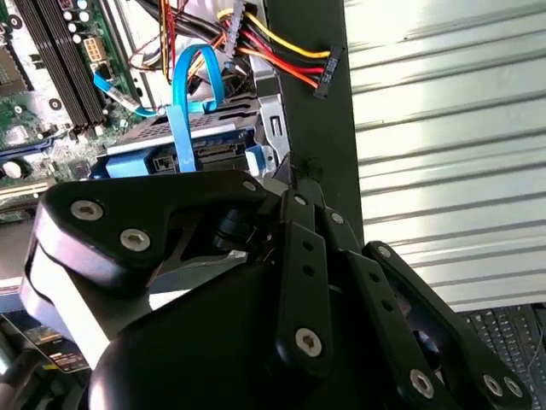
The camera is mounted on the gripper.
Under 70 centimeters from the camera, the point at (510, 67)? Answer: yes
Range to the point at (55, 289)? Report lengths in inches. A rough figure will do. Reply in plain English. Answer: Seen from the camera, the point at (55, 289) lies at a depth of 3 inches.
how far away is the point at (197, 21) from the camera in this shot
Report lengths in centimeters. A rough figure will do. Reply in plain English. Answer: From the lens, the point at (197, 21) is about 26 centimeters away.
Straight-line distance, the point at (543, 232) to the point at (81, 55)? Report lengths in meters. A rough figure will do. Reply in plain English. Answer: A string stretched from the point at (543, 232) to the point at (81, 55) would measure 0.56 meters.
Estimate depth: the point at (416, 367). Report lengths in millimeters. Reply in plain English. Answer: The point at (416, 367) sits 71 millimeters from the camera.
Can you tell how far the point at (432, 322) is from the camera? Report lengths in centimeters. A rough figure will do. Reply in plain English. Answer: In camera coordinates, the point at (432, 322) has a depth of 10 centimeters.
